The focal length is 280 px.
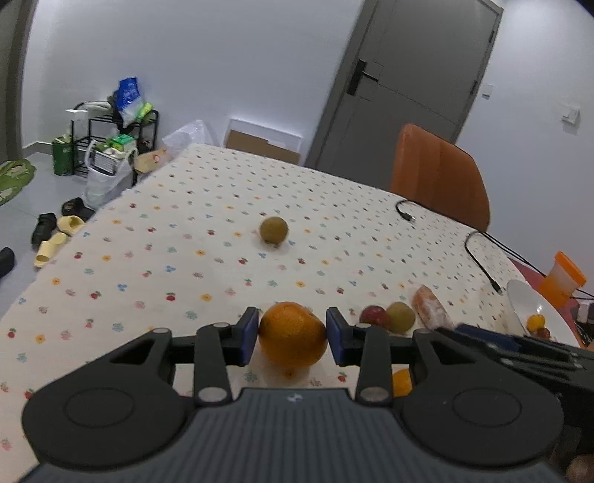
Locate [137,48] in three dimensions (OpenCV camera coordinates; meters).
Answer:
(-1.002, -1.278, 1.196)

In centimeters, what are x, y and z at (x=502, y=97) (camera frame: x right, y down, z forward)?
(120.1, -87.2, 107.8)

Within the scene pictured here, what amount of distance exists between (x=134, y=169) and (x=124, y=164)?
12.5cm

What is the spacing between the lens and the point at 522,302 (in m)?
0.308

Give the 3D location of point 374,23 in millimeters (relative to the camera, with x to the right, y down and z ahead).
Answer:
(461, -1298, 1155)

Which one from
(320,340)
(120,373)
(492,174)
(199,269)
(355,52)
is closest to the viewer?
(120,373)

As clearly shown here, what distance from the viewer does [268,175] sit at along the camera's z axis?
41.0 cm

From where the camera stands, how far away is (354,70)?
4.383 feet

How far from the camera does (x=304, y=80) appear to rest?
4.568 ft

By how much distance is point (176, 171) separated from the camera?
1.100 ft

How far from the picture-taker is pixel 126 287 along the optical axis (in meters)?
0.172

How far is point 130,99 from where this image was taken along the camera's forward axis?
49.89 inches

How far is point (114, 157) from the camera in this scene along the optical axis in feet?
3.954

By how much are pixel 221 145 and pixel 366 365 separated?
1717mm

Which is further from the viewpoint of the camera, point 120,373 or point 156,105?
point 156,105

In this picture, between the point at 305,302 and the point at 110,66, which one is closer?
the point at 305,302

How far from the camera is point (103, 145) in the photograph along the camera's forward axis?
4.050 ft

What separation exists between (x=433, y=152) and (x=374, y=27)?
45.18 inches

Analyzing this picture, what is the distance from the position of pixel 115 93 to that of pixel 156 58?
337 mm

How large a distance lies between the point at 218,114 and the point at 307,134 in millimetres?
563

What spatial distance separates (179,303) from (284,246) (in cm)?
12.4

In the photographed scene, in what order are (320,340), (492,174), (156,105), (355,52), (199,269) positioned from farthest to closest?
1. (156,105)
2. (355,52)
3. (492,174)
4. (199,269)
5. (320,340)

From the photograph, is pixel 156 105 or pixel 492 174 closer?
pixel 492 174
